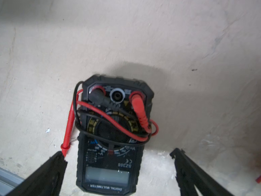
side-to-side offset of the red probe at (69, 129) from fingertips
Options: 2.6 inches right | 2.6 inches left
2.6 inches left
depth of the red probe at (69, 129)
Options: 3.8 inches | 2.5 inches | 5.9 inches
5.9 inches
